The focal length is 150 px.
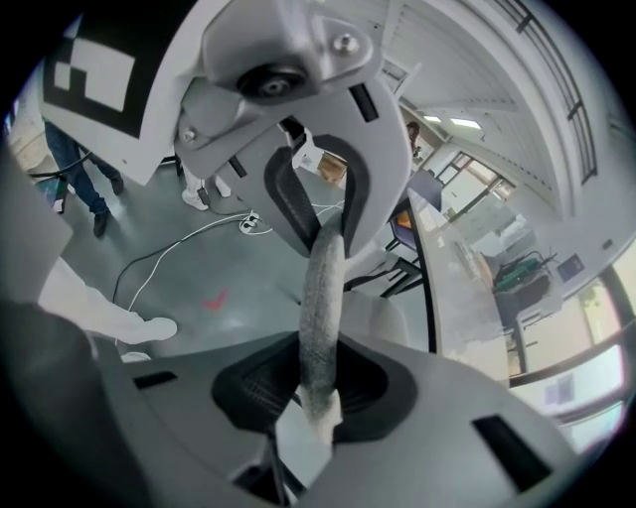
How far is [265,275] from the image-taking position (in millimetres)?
912

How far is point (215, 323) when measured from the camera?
0.648 meters

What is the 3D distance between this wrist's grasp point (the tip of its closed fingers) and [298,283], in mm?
894

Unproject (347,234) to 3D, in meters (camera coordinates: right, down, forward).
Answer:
(0.016, -0.013, 0.089)

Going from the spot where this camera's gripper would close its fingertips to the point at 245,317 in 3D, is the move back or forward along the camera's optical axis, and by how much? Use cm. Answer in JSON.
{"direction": "forward", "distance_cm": 62.8}

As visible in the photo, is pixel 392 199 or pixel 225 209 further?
pixel 225 209

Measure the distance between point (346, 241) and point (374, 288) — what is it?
4.059 ft

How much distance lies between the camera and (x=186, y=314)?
600mm

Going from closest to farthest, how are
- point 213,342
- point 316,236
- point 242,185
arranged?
point 242,185 < point 316,236 < point 213,342

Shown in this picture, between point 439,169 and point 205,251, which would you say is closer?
point 205,251

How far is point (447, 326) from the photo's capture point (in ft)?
0.658

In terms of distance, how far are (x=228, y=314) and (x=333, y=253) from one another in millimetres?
865

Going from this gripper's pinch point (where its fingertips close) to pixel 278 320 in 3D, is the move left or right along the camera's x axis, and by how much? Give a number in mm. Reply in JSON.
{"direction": "left", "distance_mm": 235}

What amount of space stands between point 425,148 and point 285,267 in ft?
23.147

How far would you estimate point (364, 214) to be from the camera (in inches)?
3.27

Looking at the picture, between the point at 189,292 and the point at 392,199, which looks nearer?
the point at 392,199

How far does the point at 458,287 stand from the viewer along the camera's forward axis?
292 mm

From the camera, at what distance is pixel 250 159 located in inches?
2.74

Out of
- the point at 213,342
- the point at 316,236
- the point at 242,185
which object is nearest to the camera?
the point at 242,185

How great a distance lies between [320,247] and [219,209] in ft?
4.117

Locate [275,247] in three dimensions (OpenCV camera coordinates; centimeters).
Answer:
(-32.4, -6.3, 104.6)

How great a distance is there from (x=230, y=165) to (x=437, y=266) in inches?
15.54

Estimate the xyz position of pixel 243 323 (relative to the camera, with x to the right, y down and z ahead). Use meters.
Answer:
(-0.414, 0.365, 0.714)

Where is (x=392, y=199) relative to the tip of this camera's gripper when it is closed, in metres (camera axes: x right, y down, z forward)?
(0.045, -0.084, -0.033)

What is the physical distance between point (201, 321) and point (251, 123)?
2.995ft

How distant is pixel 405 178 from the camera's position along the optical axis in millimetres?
65

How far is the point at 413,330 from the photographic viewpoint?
117.1 cm
